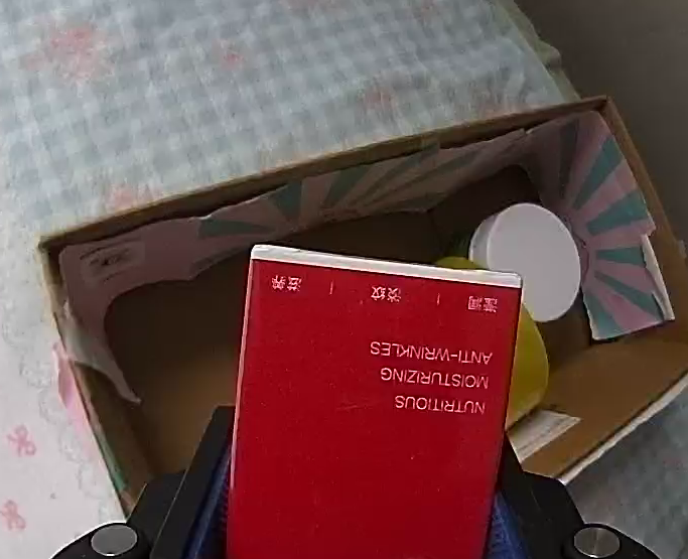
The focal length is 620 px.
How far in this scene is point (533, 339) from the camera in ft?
0.93

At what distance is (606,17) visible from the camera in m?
0.58

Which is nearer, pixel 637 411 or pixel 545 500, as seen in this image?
pixel 545 500

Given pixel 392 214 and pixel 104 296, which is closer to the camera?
pixel 104 296

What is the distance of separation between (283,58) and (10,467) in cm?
28.3

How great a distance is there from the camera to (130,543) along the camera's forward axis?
3.01 inches

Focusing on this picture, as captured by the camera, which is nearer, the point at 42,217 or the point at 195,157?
the point at 42,217

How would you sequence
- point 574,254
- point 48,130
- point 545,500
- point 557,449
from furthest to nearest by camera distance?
point 574,254
point 48,130
point 557,449
point 545,500

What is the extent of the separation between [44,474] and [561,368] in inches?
12.04

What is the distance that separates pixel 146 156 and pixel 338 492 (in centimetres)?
27.6

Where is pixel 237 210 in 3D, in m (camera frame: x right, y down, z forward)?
(-0.044, -0.029, 0.253)

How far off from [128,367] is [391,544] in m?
0.23

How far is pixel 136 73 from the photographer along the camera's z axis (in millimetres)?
329

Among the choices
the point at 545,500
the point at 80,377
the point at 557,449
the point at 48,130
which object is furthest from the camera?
the point at 48,130

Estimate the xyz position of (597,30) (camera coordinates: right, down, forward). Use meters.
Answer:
(0.273, -0.269, 0.594)

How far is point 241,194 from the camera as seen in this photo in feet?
0.81

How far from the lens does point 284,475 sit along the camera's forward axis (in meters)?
0.09

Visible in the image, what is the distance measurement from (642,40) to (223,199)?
0.52 meters

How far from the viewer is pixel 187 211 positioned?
237 millimetres

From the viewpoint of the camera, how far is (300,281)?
8.9 centimetres

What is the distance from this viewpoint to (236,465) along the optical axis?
0.09 metres

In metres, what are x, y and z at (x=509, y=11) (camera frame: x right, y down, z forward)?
(0.136, -0.221, 0.467)

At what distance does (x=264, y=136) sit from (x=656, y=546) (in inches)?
15.60
